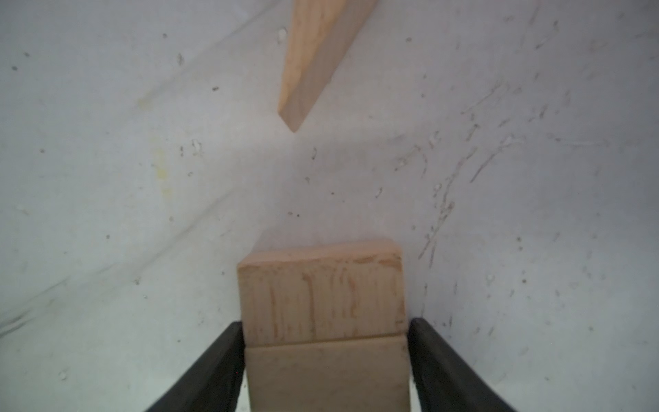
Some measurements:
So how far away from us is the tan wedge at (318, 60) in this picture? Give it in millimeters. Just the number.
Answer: 80
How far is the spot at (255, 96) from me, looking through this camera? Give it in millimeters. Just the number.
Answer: 96
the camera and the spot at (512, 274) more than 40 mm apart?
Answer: yes
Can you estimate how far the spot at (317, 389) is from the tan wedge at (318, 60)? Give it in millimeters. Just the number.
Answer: 107
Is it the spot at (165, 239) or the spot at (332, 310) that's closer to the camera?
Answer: spot at (332, 310)
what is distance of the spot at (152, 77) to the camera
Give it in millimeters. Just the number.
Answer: 96
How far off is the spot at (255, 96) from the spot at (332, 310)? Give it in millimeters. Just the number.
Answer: 83
